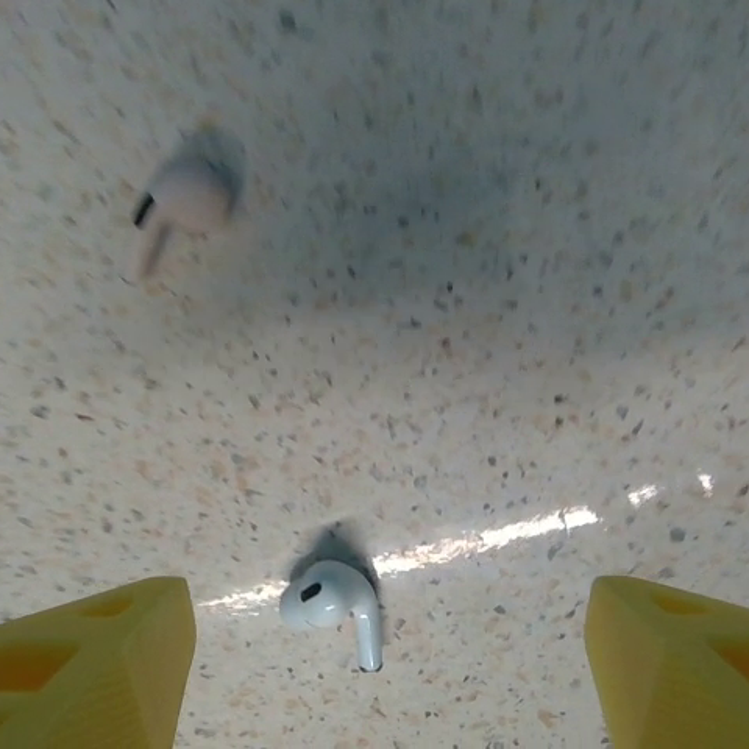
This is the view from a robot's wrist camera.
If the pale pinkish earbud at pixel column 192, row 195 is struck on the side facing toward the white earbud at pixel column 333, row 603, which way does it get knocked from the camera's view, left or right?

left

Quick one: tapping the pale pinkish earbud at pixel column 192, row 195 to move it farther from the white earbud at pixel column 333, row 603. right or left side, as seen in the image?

right

